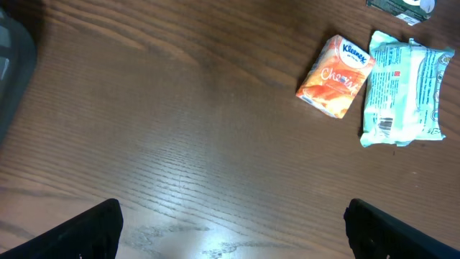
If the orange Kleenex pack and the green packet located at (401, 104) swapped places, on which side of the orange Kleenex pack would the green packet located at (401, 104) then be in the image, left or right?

Left

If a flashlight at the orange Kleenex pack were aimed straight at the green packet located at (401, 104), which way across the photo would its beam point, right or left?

Right

